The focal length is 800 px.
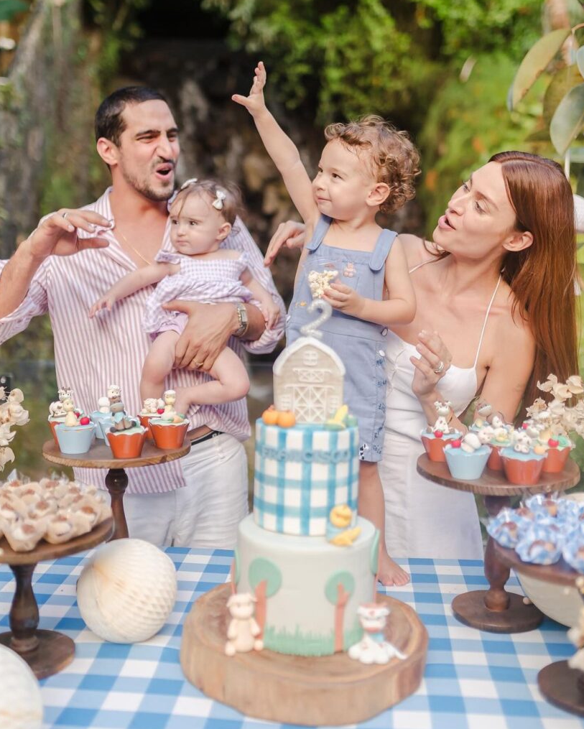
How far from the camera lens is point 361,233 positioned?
2.18m

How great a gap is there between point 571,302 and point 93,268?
146 centimetres

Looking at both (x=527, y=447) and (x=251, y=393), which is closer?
(x=527, y=447)

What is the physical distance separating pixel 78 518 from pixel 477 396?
136 cm

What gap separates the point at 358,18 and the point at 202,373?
209 inches

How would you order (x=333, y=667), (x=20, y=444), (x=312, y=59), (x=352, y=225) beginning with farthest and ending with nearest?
(x=312, y=59) → (x=20, y=444) → (x=352, y=225) → (x=333, y=667)

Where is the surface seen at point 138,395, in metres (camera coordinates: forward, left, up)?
(2.54, 0.49, -0.10)

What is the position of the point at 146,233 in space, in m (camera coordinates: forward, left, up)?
(2.69, 0.49, 0.44)

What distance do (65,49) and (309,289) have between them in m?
5.72

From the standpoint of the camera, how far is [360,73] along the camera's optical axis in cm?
704

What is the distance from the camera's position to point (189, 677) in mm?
1563

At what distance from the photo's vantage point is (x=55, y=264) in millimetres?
2536

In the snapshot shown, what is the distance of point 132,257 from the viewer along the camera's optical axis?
2.61 m

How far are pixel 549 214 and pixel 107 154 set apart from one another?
1.43 metres

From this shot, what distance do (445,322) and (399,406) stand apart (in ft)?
0.93

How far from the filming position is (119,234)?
2653mm

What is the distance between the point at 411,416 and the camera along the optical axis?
2.40m

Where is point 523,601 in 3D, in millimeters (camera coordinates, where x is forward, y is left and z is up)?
(1885, -544, -557)

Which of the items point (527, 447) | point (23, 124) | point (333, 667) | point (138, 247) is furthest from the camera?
point (23, 124)

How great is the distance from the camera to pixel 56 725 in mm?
1431

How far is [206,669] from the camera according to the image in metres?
1.51

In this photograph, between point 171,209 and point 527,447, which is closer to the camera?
point 527,447

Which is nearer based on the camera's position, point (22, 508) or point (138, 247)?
point (22, 508)
